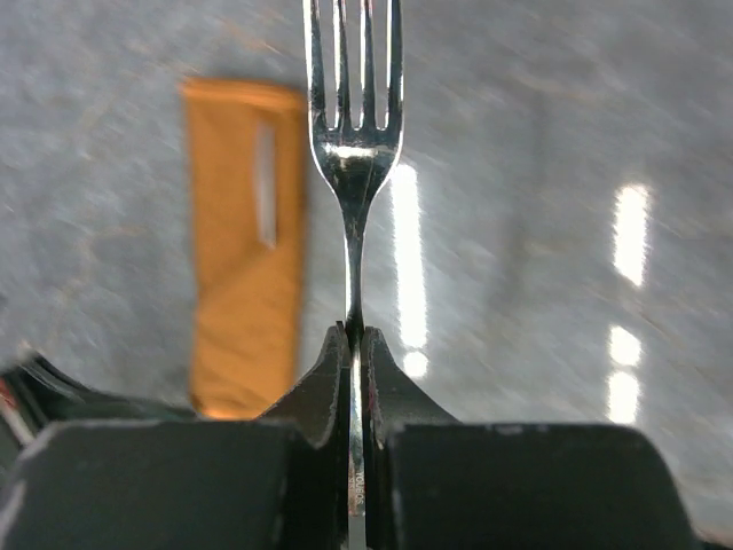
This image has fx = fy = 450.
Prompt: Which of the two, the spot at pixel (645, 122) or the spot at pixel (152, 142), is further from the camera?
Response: The spot at pixel (152, 142) is the more distant one.

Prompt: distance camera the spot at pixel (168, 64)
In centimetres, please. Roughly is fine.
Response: It's roughly 31 centimetres from the lens.

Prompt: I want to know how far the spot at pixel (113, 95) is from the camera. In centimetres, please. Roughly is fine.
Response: 33 centimetres, roughly.

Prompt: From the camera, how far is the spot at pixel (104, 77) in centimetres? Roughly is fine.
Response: Estimated at 33 centimetres.

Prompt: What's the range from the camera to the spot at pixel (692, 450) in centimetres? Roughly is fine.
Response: Estimated at 24 centimetres.

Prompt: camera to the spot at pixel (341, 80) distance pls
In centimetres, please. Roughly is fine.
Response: Approximately 12 centimetres.

